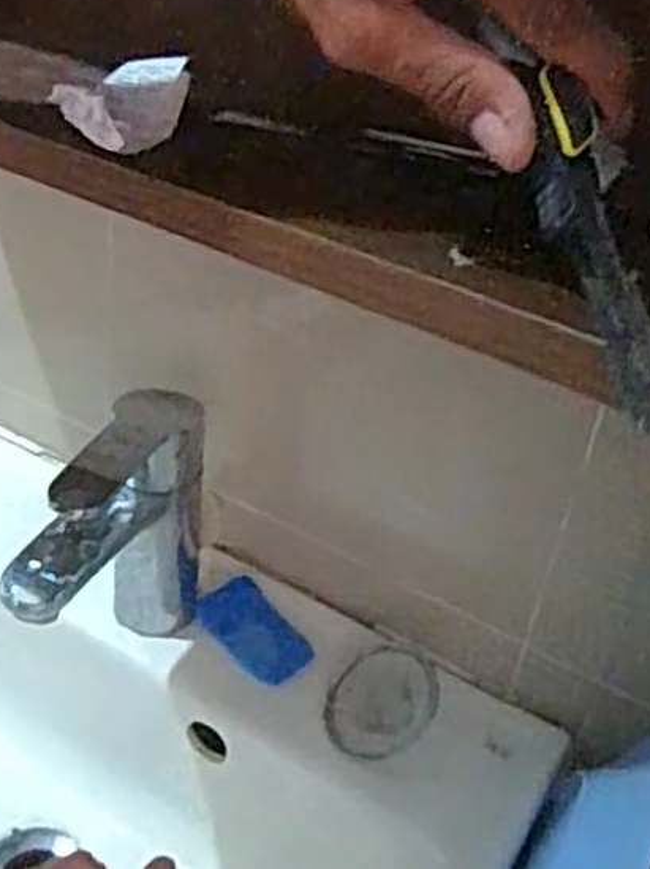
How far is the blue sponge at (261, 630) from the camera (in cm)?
61.5
